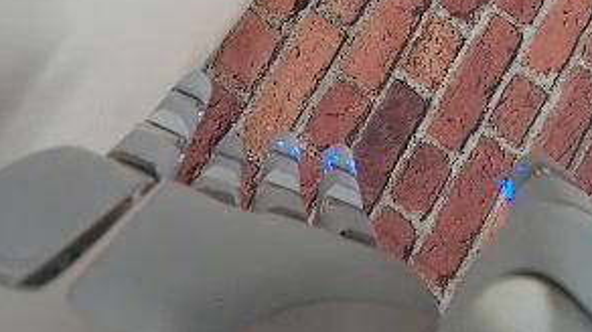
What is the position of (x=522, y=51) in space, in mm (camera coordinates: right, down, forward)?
(306, -143, 573)

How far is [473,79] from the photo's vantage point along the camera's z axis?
575 millimetres

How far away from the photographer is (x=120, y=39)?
0.268 metres

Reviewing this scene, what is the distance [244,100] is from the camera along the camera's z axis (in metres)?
0.566

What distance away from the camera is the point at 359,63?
1.874 feet

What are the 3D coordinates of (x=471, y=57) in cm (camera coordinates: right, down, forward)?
(23.5, -13.5, 57.3)

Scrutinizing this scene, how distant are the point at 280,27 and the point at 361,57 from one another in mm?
111

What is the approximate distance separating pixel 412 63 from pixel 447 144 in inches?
4.27

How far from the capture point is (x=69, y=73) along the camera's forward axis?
24.0cm

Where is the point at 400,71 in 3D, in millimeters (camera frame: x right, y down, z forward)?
(139, -116, 573)

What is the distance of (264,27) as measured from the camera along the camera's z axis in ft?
1.843

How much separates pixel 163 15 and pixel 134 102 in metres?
0.076

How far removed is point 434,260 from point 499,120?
0.625 ft

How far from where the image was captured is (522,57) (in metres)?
0.573

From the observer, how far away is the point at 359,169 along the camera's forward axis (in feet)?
1.894

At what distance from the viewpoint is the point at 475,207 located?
0.584m

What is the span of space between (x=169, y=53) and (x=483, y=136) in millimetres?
416

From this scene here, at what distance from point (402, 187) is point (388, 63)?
0.492ft
